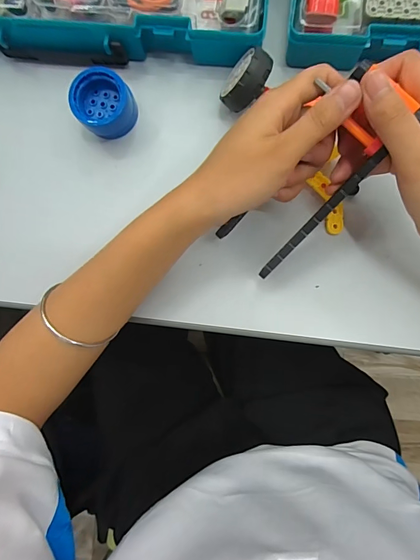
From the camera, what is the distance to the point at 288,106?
0.24 meters

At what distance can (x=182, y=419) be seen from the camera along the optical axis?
1.565ft

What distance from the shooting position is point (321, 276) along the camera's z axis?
308 millimetres

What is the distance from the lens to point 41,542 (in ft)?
0.78

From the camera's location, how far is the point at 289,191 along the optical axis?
10.80 inches

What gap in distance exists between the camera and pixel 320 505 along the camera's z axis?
0.972 ft

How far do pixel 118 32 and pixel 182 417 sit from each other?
43.1cm

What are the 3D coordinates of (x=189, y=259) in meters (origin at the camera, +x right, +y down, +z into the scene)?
(-0.018, -0.018, 0.318)

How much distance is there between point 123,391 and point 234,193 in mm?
354

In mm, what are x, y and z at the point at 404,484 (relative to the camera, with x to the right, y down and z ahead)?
(219, 230, 406)

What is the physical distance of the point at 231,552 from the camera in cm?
25.6

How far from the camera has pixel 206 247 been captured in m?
0.32

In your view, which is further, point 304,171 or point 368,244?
point 368,244

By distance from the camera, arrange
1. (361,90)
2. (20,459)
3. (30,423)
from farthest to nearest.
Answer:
(30,423) → (20,459) → (361,90)

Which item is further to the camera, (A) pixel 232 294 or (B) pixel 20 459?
(A) pixel 232 294

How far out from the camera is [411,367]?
0.89 meters

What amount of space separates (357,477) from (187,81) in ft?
1.31

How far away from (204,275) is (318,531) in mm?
212

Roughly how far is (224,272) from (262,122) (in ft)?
0.42

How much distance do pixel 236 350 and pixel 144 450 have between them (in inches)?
6.88

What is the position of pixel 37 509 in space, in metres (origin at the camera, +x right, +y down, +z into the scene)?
(-0.124, 0.165, 0.260)

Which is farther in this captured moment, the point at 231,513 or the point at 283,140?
the point at 231,513

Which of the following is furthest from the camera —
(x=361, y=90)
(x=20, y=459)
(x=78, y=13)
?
(x=78, y=13)
